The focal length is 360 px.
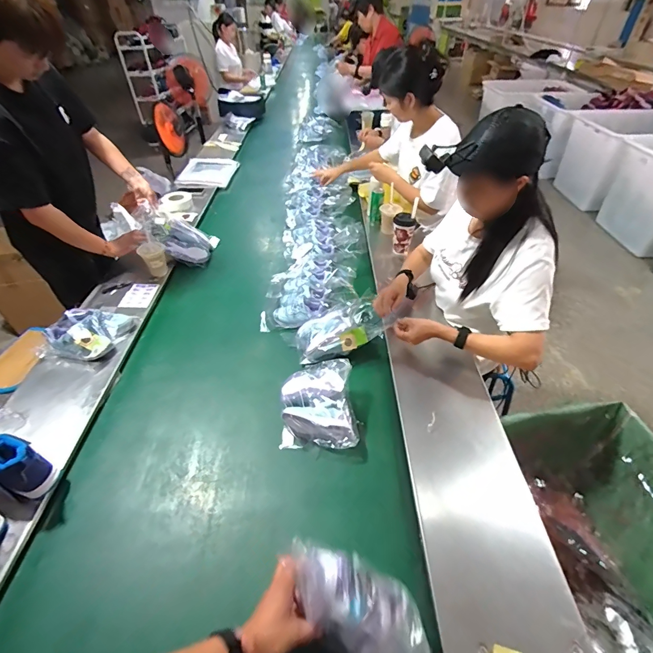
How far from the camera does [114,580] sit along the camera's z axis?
659 millimetres

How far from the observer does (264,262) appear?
4.882 ft

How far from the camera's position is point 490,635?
1.929ft

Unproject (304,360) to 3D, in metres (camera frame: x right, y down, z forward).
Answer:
(-0.064, 0.100, 1.054)

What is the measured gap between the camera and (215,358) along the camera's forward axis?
3.631ft

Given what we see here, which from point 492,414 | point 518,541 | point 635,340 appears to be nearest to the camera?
point 518,541

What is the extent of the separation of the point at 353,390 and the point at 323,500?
30.3cm

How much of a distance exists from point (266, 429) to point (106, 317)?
641mm

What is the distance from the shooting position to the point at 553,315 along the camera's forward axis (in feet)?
8.250

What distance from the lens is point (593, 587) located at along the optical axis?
3.290 feet

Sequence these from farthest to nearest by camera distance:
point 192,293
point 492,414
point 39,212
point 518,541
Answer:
point 192,293, point 39,212, point 492,414, point 518,541

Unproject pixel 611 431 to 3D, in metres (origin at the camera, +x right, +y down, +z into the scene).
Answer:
(0.832, 0.308, 1.039)

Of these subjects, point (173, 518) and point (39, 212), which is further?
point (39, 212)

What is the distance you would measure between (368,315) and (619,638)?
3.542 ft

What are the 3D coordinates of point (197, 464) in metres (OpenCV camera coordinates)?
(-0.304, 0.323, 0.833)

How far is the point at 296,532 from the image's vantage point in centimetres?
73.3

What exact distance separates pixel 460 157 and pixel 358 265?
62.1 cm

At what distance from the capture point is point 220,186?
205.4 cm

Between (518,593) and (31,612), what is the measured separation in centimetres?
85.4

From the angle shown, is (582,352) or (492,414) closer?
(492,414)

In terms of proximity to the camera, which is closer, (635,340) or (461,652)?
(461,652)

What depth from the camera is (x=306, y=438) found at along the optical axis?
873 millimetres

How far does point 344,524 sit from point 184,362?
663 mm
